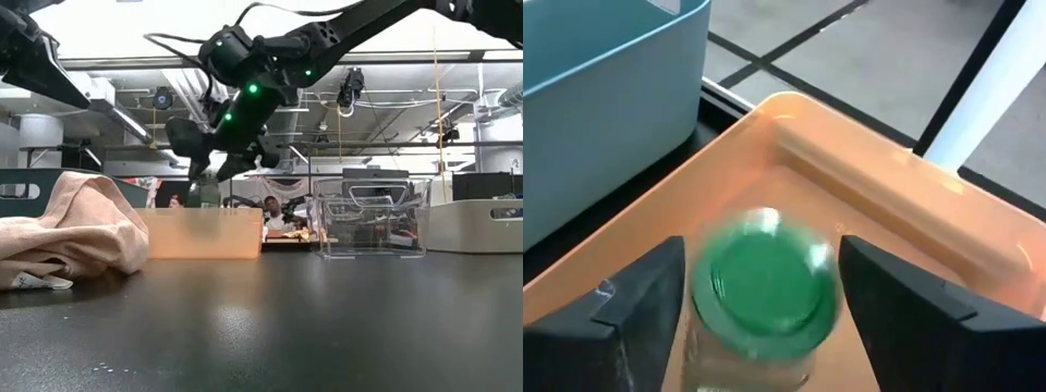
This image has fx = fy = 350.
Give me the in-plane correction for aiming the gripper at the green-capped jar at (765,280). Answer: Left: 0.1 inches and down: 0.1 inches.
